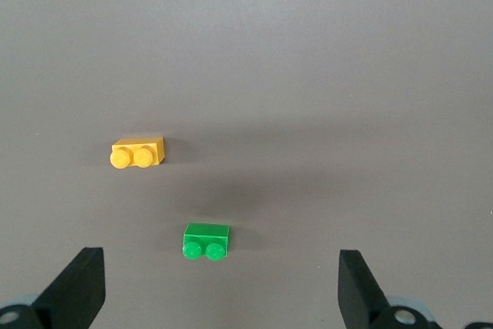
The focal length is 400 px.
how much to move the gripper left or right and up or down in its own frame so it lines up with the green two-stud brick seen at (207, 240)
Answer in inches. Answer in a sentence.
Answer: It's 1.9 inches left and 6.2 inches down.
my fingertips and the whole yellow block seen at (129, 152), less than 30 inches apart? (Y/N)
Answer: Y
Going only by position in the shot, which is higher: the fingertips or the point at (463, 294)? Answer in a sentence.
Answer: The fingertips are higher in the shot.
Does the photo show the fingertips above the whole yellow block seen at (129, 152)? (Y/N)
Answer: N.
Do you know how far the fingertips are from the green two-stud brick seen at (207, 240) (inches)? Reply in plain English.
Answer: Distance from the fingertips to the green two-stud brick seen at (207, 240): 16.5 inches.
